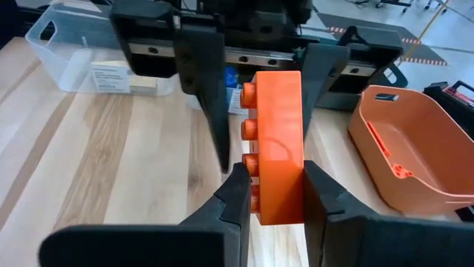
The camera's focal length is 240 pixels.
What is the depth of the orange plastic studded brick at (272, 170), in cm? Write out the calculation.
True size ≈ 6.3 cm
Endpoints: (270, 71), (274, 224)
Size in the image = √((274 - 270)² + (224 - 71)²) = 153 px
Depth = focal length · true size / size in the image = 240 · 6.3 / 153 = 9.9 cm
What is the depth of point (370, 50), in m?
0.158
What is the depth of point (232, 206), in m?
0.069
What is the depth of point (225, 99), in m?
0.139
